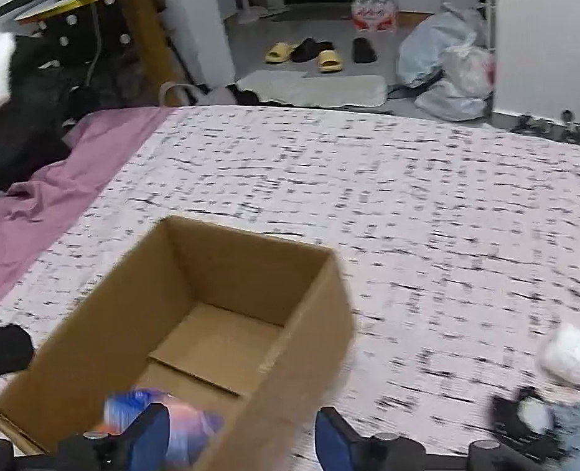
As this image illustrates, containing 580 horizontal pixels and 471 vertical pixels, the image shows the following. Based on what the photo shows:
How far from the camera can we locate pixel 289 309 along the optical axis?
1.137ft

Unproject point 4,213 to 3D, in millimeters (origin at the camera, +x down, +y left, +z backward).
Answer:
(-49, 440, -626)

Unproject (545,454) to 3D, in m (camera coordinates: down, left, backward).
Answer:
(0.137, -0.176, -0.251)

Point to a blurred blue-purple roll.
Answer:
(190, 427)

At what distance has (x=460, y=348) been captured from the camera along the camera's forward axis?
0.343 m

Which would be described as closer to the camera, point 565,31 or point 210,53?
point 565,31

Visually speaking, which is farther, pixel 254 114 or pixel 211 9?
pixel 211 9

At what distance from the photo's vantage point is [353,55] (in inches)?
82.92

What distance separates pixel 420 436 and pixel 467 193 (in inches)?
11.76

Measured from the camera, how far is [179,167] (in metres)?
0.628

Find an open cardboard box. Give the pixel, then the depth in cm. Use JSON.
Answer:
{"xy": [289, 341], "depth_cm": 24.1}

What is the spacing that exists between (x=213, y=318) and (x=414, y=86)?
4.949ft

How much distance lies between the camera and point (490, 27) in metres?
1.421

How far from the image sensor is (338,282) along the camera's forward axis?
0.943ft

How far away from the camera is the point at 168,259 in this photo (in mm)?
365

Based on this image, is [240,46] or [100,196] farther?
[240,46]

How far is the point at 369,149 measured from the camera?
1.945ft

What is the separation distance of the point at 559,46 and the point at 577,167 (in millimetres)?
1004

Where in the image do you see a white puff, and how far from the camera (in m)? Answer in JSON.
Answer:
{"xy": [569, 353], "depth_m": 0.298}

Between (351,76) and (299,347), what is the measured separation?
1870mm
